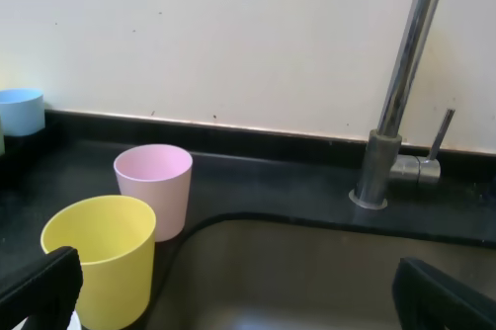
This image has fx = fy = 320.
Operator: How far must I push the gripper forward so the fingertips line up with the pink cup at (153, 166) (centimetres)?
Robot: 22.7
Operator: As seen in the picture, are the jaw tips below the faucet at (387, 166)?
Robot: yes
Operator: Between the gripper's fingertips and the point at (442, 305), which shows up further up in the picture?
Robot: the gripper's fingertips
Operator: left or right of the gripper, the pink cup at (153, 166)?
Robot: left
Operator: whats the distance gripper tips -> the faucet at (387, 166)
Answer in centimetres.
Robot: 33.7
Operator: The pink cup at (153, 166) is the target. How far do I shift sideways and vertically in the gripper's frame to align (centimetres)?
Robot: left by 9.8, down by 9.9
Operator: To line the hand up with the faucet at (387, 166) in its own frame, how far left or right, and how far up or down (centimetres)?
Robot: right by 17.1, down by 11.8
